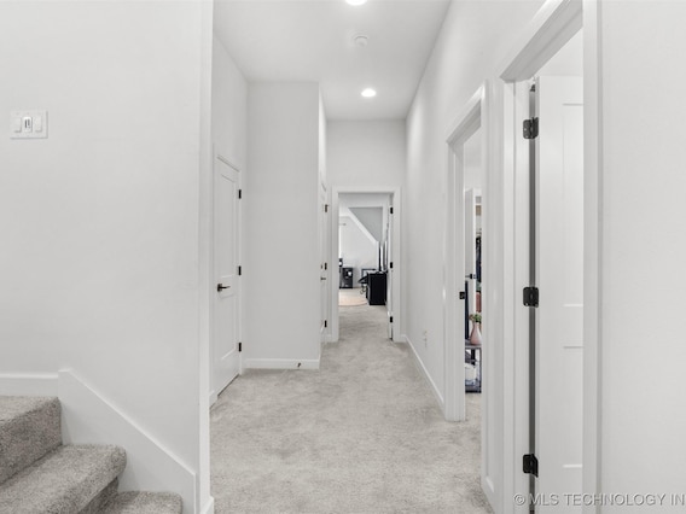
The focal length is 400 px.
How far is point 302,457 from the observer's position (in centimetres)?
230

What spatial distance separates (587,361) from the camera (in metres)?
1.09

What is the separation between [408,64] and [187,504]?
3776mm

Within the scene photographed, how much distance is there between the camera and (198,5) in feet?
5.38

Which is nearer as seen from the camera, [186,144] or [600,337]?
[600,337]

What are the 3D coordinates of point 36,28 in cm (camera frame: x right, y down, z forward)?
(-127, -95, 169)

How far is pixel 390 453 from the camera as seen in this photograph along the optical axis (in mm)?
2358

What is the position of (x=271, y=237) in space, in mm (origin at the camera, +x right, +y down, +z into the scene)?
(-746, -208, 4217)

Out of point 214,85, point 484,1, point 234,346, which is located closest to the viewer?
point 484,1

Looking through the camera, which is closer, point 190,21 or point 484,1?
point 190,21

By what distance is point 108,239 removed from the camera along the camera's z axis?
168cm

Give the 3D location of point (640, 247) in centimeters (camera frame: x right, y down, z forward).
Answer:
(67, -2, 90)

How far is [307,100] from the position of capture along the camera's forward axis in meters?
4.19

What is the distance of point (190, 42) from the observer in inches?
65.1

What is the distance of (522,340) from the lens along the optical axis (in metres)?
1.72

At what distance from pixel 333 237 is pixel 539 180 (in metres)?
4.00

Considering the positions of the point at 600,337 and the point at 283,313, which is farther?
the point at 283,313

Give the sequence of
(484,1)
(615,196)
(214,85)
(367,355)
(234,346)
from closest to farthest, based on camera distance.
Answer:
(615,196) < (484,1) < (214,85) < (234,346) < (367,355)

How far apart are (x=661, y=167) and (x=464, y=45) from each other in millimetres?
1908

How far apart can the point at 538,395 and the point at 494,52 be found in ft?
5.05

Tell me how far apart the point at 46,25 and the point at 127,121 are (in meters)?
0.53

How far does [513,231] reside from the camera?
1.70 meters

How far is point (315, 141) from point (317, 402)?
2538mm
